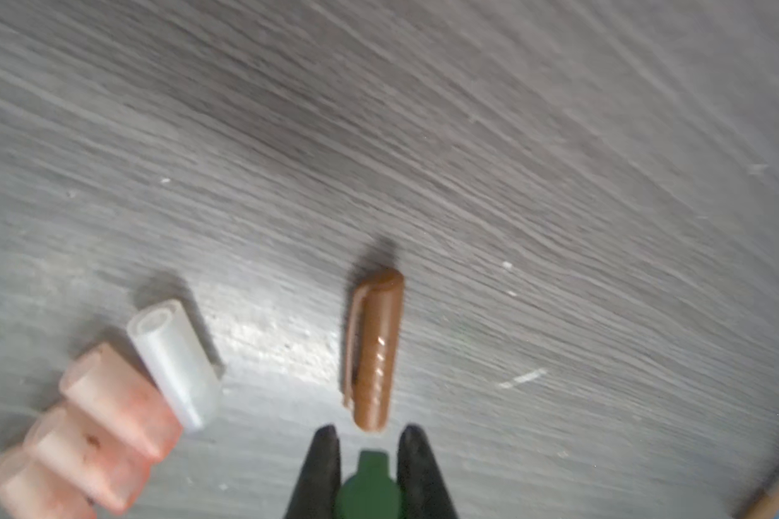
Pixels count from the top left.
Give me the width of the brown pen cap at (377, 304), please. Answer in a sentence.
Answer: In reality, the brown pen cap at (377, 304) is 1.8 cm wide.
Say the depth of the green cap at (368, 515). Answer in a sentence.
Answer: The green cap at (368, 515) has a depth from the camera of 7.0 cm.
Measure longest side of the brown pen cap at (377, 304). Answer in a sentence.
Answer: The estimated length of the brown pen cap at (377, 304) is 5.5 cm.
